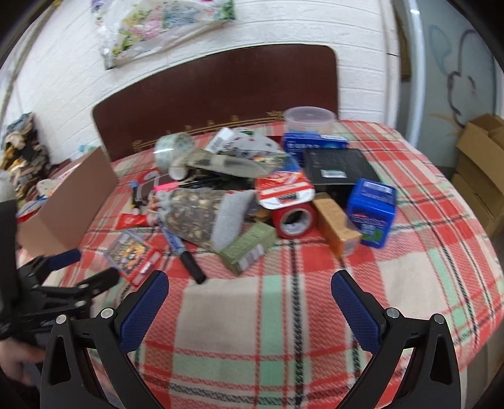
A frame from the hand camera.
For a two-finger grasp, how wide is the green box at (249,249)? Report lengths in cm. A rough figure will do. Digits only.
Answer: 3
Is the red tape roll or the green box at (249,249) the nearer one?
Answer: green box
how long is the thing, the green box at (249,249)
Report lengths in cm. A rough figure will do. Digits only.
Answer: 6
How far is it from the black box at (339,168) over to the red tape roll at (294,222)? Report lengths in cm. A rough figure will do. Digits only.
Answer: 10
